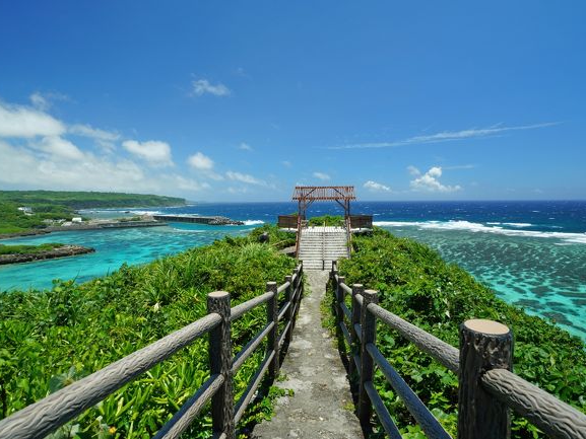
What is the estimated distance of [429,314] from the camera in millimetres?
5345

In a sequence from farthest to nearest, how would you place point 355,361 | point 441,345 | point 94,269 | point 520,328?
point 94,269 → point 520,328 → point 355,361 → point 441,345

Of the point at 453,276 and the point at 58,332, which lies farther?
the point at 453,276

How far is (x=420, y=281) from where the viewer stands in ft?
20.7

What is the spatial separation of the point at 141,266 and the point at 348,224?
15.4m

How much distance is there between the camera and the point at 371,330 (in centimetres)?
361

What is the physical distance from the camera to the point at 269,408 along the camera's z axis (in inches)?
162

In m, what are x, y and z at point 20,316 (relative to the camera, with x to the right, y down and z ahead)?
(-4.74, 1.70, 5.66)

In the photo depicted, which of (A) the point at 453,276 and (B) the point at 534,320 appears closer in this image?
(B) the point at 534,320

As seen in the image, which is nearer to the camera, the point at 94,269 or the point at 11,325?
the point at 11,325

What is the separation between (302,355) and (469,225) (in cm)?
7386

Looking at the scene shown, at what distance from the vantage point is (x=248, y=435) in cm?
363

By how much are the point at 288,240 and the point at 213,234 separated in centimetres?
3961

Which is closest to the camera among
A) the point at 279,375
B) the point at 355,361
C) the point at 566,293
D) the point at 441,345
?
the point at 441,345

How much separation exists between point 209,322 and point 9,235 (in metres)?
78.4

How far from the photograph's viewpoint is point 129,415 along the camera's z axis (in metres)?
2.92

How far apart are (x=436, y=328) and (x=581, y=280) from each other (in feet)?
83.7

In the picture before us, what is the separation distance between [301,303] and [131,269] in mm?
5151

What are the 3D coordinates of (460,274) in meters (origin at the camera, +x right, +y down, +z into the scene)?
(5.83, 1.91, 10.90)

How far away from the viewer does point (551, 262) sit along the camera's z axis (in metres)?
28.3

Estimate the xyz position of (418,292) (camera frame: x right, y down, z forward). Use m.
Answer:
(2.26, 1.32, 5.64)

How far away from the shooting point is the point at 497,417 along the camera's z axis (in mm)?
1315

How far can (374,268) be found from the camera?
8556 mm
